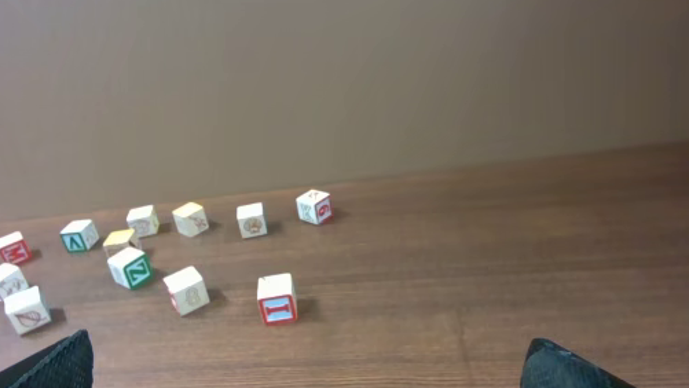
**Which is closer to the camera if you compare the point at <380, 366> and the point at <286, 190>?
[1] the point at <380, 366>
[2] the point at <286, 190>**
1

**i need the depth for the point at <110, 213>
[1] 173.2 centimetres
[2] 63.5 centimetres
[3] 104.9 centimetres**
2

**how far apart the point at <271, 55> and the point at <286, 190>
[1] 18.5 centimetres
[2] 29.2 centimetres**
1

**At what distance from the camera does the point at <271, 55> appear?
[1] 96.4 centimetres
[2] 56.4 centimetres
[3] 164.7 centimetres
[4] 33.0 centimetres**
2

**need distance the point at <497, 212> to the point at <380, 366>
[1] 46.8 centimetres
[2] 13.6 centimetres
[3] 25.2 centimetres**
3

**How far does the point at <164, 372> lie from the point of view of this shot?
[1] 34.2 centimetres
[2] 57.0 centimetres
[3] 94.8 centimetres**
1

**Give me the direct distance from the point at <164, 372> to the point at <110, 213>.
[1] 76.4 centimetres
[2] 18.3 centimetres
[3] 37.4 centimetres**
3

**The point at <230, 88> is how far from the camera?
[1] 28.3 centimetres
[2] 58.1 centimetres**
2

